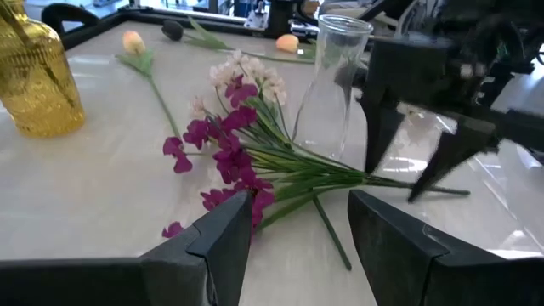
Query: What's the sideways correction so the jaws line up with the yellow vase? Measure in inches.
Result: left 9.8 inches
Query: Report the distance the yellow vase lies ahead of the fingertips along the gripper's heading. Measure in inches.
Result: 7.2 inches
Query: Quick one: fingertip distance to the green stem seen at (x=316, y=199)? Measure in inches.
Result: 6.5 inches
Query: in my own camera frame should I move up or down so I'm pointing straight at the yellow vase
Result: up
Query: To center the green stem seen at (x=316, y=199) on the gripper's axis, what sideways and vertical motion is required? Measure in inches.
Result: right 1.2 inches, down 3.0 inches
